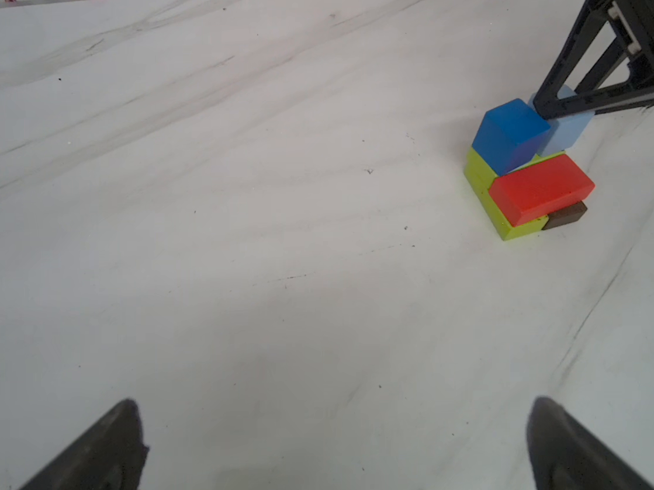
> Which of the gripper's sides, right or left, faces away from the brown block at (566, 215) from the wrist camera's view?
left
> To get the dark blue block at (509, 137) closer to the gripper, should someone slide it right or left in the camera image?
left
